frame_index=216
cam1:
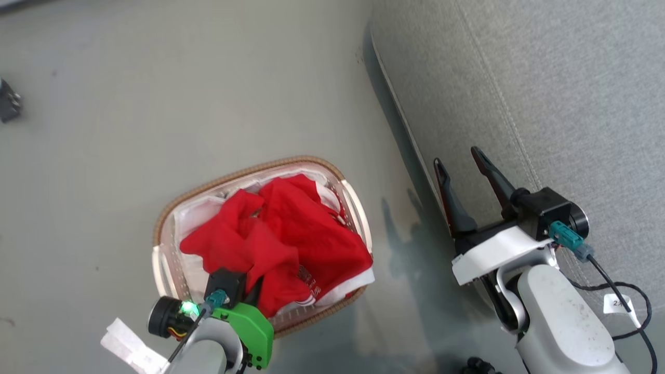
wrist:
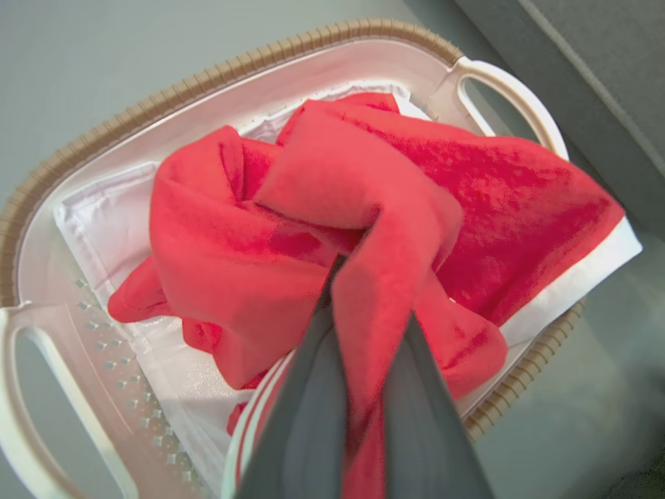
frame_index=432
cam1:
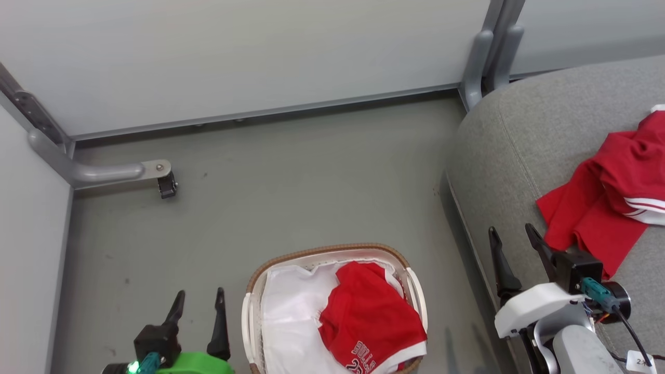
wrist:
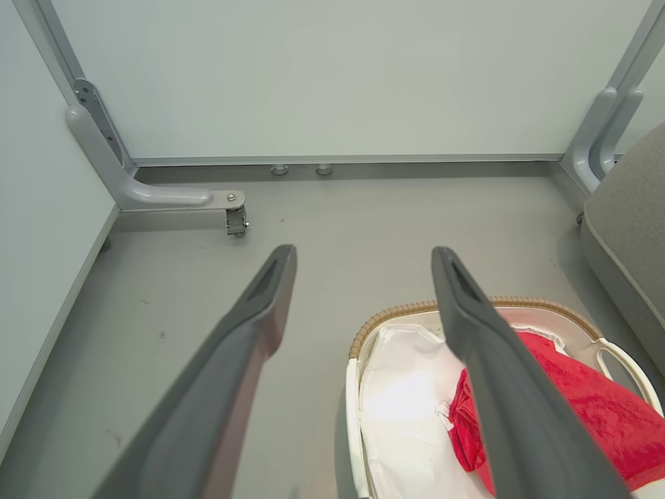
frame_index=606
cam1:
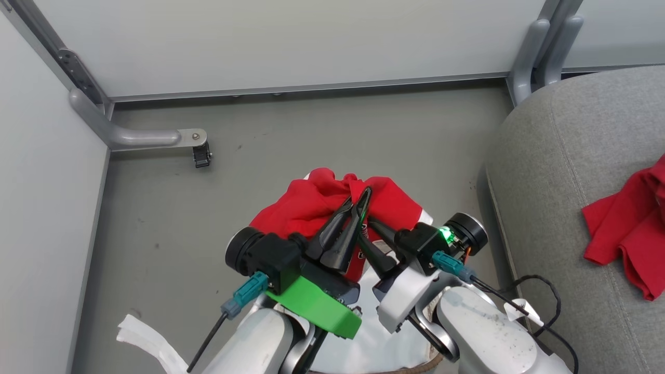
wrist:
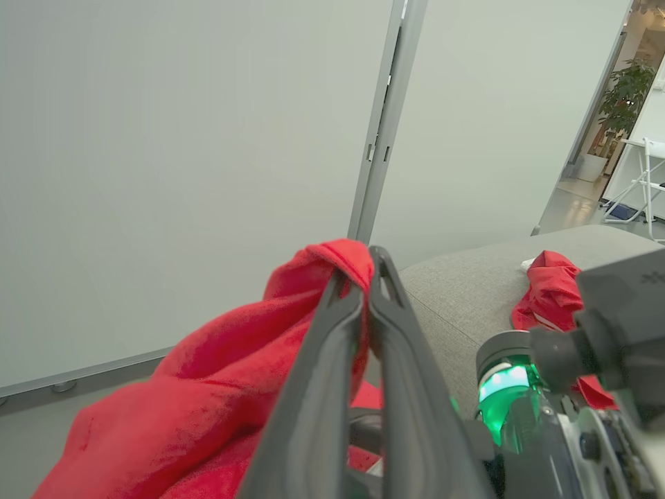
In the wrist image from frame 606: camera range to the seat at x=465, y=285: 52.6 cm.
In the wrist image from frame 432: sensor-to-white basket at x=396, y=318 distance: 38.5 cm.
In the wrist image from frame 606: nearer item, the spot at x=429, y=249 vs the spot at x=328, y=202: The spot at x=328, y=202.
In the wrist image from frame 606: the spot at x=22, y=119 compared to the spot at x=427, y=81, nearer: The spot at x=22, y=119.
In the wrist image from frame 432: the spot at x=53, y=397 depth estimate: 46.8 cm.
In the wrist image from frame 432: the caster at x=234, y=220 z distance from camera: 61.1 cm.
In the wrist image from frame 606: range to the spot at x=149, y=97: 46.9 cm.
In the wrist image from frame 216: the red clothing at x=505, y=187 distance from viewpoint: 18.1 cm.
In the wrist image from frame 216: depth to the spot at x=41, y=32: 33.8 cm.
